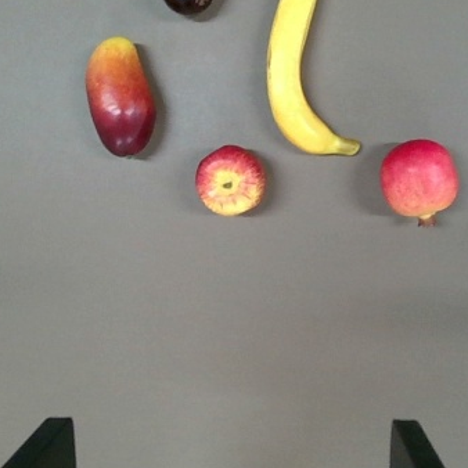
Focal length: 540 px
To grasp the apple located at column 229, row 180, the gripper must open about 0.070 m.
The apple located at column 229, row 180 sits 0.537 m from the camera.
